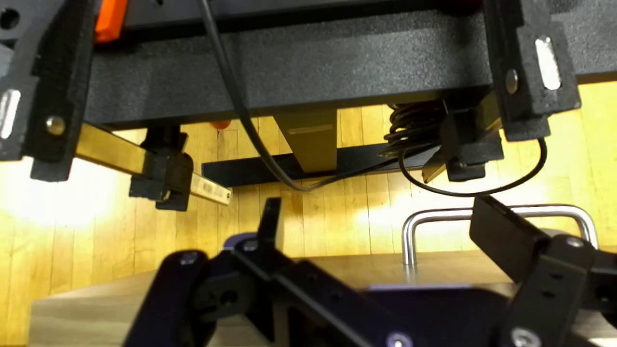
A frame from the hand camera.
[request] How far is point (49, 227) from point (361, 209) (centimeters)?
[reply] 88.9 cm
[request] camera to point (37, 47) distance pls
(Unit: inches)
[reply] 5.3 in
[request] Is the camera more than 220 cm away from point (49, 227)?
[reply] No
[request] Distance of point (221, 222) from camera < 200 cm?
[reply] Yes
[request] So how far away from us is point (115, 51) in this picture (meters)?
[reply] 0.186 m
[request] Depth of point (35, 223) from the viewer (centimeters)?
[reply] 101.9 cm
